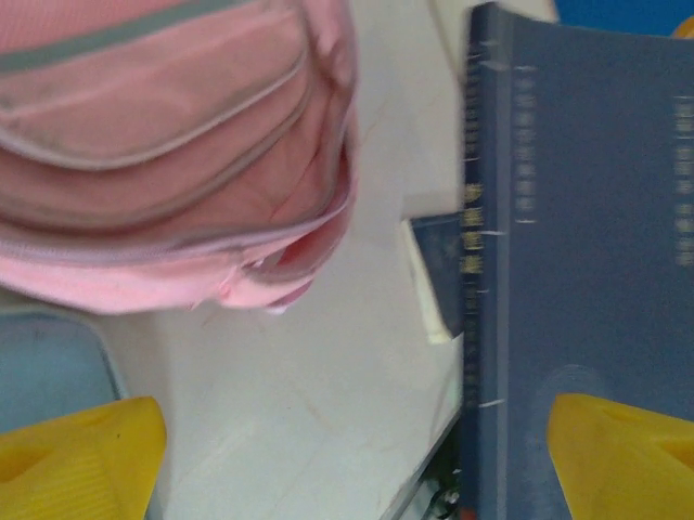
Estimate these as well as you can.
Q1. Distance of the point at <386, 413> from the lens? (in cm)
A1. 37.4 centimeters

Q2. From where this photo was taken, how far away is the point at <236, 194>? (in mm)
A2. 245 millimeters

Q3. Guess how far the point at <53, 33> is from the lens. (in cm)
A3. 17.5 centimeters

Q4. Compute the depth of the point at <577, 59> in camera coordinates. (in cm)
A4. 13.3 centimeters

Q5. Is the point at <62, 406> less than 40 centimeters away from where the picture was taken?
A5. yes

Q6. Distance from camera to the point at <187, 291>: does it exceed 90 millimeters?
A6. yes

